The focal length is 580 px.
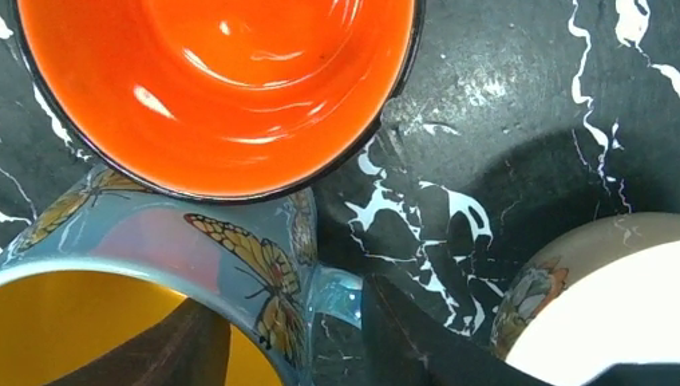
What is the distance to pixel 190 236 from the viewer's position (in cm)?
12.5

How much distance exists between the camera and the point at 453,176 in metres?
0.227

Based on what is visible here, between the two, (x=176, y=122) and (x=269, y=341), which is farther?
(x=176, y=122)

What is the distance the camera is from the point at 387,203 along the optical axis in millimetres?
231

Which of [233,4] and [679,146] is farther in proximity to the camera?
[679,146]

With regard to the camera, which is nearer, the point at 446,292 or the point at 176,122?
the point at 176,122

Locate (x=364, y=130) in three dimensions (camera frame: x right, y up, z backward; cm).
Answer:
(0.5, 1.4, -13.0)

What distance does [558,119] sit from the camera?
0.219 meters

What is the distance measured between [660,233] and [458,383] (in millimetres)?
128

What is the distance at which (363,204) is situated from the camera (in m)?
0.231

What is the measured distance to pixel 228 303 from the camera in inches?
4.49

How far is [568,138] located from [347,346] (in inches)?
4.94

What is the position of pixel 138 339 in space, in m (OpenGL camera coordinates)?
(-0.034, -0.025, -0.096)

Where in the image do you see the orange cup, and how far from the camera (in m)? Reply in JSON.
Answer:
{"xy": [210, 19], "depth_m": 0.188}

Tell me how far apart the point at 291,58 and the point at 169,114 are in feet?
0.186

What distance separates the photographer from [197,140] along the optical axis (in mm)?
148

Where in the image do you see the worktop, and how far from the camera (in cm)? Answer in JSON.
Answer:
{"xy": [565, 73], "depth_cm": 21.2}

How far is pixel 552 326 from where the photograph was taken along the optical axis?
181mm

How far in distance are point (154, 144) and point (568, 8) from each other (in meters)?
0.147
